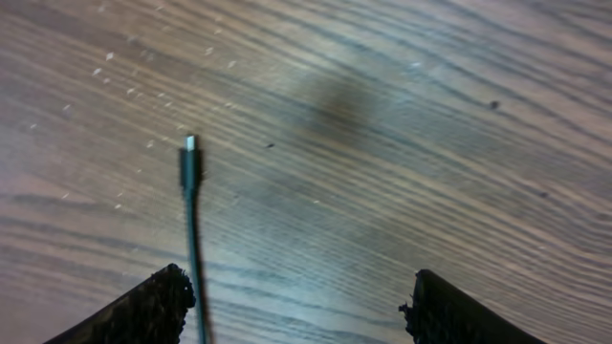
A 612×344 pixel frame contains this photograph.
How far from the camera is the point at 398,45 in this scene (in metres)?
0.140

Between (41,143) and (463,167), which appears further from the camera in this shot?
(41,143)

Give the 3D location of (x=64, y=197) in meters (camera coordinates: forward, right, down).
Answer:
(0.174, -0.135, 0.016)

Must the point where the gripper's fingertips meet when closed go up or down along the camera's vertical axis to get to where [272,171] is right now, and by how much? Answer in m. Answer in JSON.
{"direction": "up", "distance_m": 0.034}

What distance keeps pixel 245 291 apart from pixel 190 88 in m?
0.112

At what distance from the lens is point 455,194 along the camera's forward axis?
0.488 ft

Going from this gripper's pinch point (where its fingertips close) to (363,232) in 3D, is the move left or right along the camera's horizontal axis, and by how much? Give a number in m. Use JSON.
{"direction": "right", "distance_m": 0.031}

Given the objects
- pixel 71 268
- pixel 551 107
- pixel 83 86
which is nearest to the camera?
pixel 551 107

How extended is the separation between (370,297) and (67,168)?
180mm

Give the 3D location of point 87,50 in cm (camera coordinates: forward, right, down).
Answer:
(15.7, -11.0, -6.1)

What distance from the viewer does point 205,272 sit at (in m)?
0.173

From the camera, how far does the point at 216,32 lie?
148 mm

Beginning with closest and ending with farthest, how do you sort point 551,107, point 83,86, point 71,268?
point 551,107 → point 83,86 → point 71,268

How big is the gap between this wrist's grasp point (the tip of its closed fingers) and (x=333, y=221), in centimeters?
6.6

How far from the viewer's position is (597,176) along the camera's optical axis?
5.51 inches

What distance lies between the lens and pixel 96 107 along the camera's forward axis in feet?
0.532

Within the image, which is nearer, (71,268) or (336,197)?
(336,197)

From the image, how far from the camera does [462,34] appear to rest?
0.136 meters

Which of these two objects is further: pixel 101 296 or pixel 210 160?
pixel 101 296

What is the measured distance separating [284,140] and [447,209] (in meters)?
0.086

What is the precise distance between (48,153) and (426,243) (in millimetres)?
208

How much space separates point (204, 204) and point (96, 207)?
6.4cm

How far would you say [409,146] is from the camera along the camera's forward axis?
0.147 m

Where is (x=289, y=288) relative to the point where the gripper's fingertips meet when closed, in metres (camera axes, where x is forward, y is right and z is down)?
(0.074, -0.007, 0.029)

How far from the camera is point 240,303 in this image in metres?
0.174

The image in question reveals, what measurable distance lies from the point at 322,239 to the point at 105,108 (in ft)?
0.435

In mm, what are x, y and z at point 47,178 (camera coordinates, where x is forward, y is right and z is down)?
(173, -144, 5)
